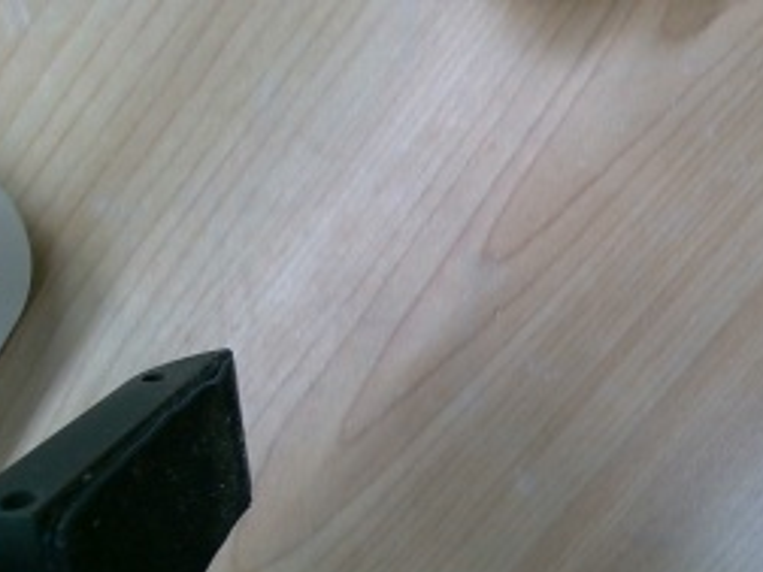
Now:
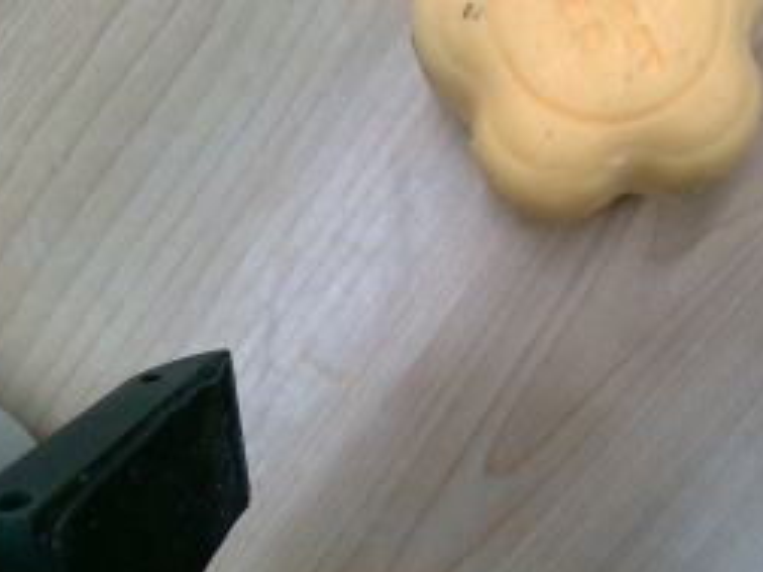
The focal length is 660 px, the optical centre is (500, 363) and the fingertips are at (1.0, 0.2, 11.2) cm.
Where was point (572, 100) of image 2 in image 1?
out of view
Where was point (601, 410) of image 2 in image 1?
[606, 194]
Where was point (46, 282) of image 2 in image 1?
[30, 54]
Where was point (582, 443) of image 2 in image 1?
[585, 229]
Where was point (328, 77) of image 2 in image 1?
out of view
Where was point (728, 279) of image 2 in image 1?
[744, 59]
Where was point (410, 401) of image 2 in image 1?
[406, 181]
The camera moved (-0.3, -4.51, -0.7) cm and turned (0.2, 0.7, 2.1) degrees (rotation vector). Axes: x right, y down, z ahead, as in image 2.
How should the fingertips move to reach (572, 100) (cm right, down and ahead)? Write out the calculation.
In image 1: out of view, so can't triangulate
Depth by eye ≈ 10.7 cm
Right of the camera = (x − centre x) × depth ÷ focal length = (572 − 500) × 10.7 ÷ 660 = 1.2 cm
Down from the camera = (y − centre y) × depth ÷ focal length = (100 − 363) × 10.7 ÷ 660 = -4.3 cm
Offset = (right, down, depth) − fingertips = (1.2, -4.3, 10.7) − (1.0, 0.2, 11.2) = (0.2, -4.5, -0.5) cm
Would the fingertips close on that exact spot? no
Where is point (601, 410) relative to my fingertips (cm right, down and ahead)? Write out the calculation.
In image 1: (606, 194)
Lens distortion: small
With the camera's turn undone = (606, 194) rotated by (-0.2, -0.7, -2.1) degrees = (591, 193)
Parallax in y = 193 − 410 = -217 px
Pixels from centre = 193 − 363 = -170 px
Depth = (focal length × move down − pixels from centre × move ahead) ÷ parallax = (660 × (-4.51) − (-170) × (-0.7)) ÷ (-217) = (-2976.6 − 119) ÷ (-217) = -3095.6 ÷ (-217) = 14.3 cm
Right of the camera = (x − centre x) × depth ÷ focal length = (601 − 500) × 14.3 ÷ 660 = 2.2 cm
Down from the camera = (y − centre y) × depth ÷ focal length = (410 − 363) × 14.3 ÷ 660 = 1.0 cm
Offset = (right, down, depth) − fingertips = (2.2, 1.0, 14.3) − (1.0, 0.2, 11.2) = (1.2, 0.8, 3.1) cm
Would the fingertips close on that exact spot? no
